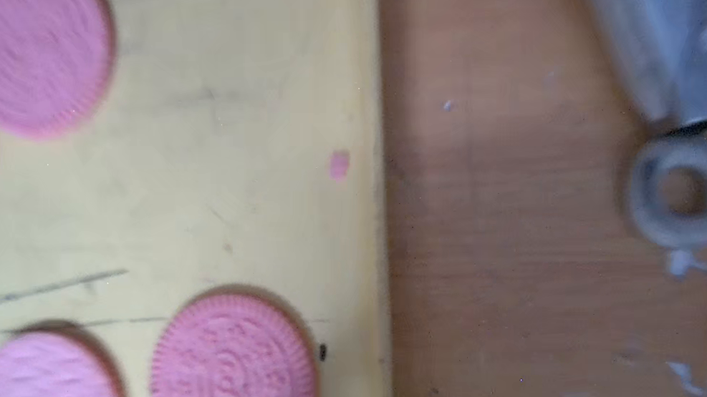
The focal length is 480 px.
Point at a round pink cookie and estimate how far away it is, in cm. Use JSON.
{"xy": [233, 378], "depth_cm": 11.9}
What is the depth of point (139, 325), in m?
0.125
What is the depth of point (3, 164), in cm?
13.1
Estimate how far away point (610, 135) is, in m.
0.111
